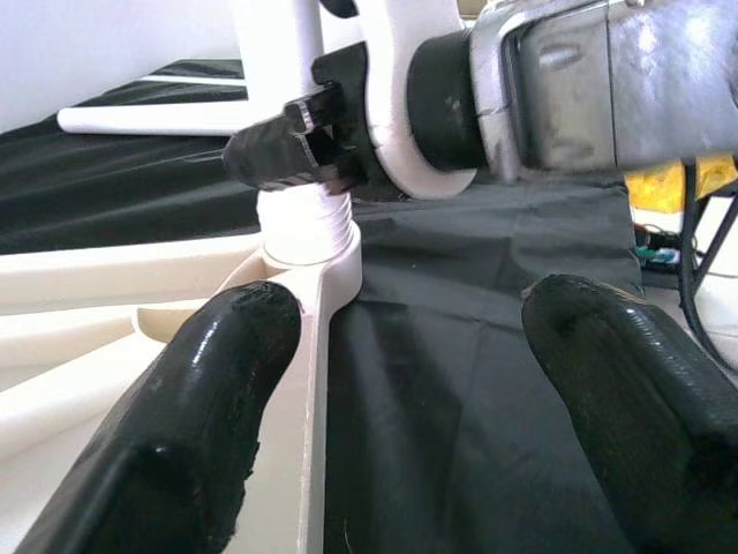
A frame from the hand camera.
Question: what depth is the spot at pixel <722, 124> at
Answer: In this image, the depth of the spot at pixel <722, 124> is roughly 4.2 in.

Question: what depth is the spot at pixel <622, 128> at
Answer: In this image, the depth of the spot at pixel <622, 128> is roughly 4.5 in.

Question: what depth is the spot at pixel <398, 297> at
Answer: In this image, the depth of the spot at pixel <398, 297> is roughly 11.5 in.

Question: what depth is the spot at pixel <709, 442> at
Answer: In this image, the depth of the spot at pixel <709, 442> is roughly 2.2 in.

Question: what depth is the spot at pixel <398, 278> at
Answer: In this image, the depth of the spot at pixel <398, 278> is roughly 12.1 in.

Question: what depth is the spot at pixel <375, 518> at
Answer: In this image, the depth of the spot at pixel <375, 518> is roughly 7.3 in.

